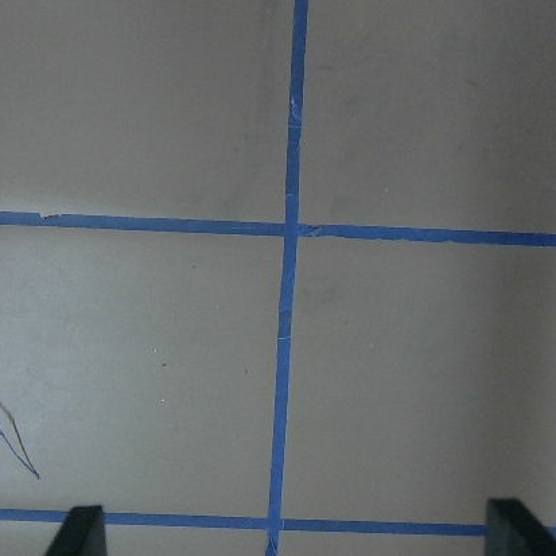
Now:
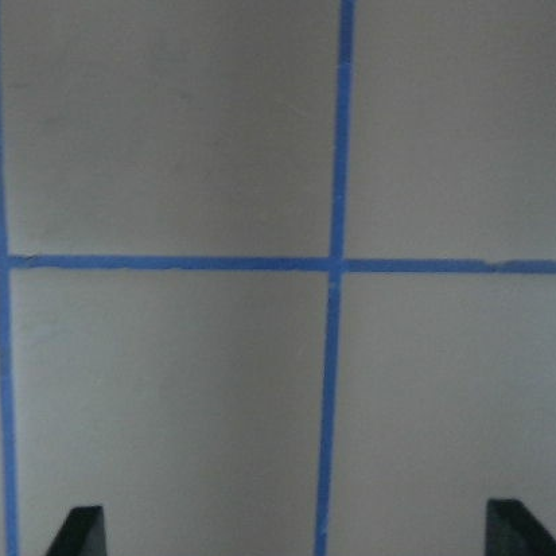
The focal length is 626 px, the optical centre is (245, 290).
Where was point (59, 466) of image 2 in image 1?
[324, 424]
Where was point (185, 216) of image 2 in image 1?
[462, 192]
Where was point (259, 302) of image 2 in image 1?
[523, 274]
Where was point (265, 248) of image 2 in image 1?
[533, 224]
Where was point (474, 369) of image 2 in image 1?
out of view
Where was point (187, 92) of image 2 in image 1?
[474, 80]
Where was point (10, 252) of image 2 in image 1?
[299, 221]
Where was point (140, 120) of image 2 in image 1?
[430, 104]
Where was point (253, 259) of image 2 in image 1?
[521, 234]
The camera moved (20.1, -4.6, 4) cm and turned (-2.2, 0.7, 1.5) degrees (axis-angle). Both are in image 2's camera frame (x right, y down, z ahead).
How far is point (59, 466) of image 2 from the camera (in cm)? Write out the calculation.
In image 1: (324, 424)
Lens distortion: small
Corrected for the turn = (324, 424) rotated by (2.2, -0.7, -1.5) degrees = (319, 397)
Parallax in x = 319 - 59 = 260 px
Pixels from centre = 319 - 245 = 74 px
Depth = (focal length * move right - pixels from centre * move ahead) / parallax = (626 * 20.1 - 74 * 4) / 260 = (12582.6 - 296) / 260 = 12286.6 / 260 = 47.3 cm
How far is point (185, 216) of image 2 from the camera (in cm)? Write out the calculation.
In image 1: (462, 192)
Lens distortion: small
Corrected for the turn = (462, 192) rotated by (2.2, -0.7, -1.5) degrees = (452, 162)
Parallax in x = 452 - 185 = 267 px
Pixels from centre = 452 - 245 = 207 px
Depth = (focal length * move right - pixels from centre * move ahead) / parallax = (626 * 20.1 - 207 * 4) / 267 = (12582.6 - 828) / 267 = 11754.6 / 267 = 44.0 cm
